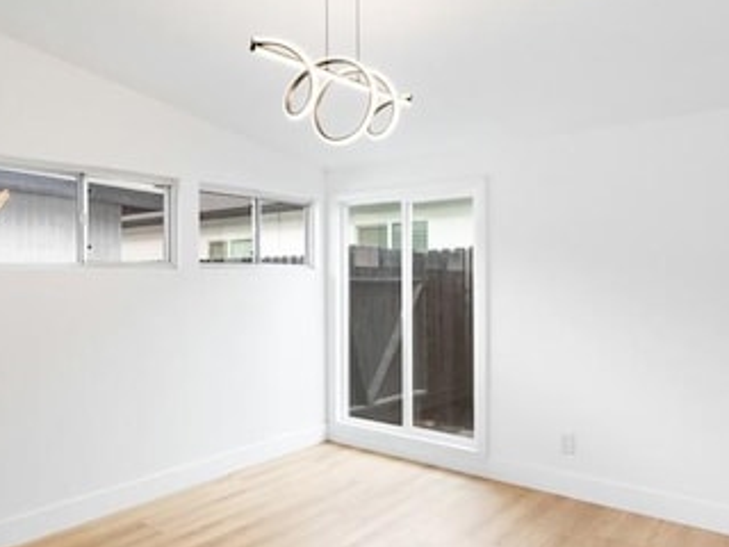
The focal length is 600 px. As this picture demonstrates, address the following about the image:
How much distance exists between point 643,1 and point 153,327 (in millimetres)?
2947

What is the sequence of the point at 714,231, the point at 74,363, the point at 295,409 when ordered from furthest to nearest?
the point at 295,409 > the point at 714,231 > the point at 74,363

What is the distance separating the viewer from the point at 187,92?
3.53m

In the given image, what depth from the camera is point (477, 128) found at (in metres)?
4.11

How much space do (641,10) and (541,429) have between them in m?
2.59

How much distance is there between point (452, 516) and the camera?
3684mm

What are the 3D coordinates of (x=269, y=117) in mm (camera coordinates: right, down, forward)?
(-655, -1031, 3923)

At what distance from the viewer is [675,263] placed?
392cm

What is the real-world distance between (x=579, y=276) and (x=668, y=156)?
0.83 m

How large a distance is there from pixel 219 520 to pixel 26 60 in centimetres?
279

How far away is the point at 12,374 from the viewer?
283 centimetres

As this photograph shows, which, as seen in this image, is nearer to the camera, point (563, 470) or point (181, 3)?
point (181, 3)

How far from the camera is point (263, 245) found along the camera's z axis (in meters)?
4.70

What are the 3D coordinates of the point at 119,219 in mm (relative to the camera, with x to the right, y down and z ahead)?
(-1544, -334, 3508)

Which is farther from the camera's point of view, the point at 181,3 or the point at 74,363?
the point at 74,363

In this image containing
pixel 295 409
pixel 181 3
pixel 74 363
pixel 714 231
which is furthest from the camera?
pixel 295 409

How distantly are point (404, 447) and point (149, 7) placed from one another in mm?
3563

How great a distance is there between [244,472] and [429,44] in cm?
301

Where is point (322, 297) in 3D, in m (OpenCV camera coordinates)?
(-0.41, 0.21, 5.15)

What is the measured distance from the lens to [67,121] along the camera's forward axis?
3082mm

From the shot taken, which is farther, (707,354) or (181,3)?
(707,354)

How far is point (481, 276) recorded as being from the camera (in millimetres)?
4524

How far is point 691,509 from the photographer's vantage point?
3864 millimetres
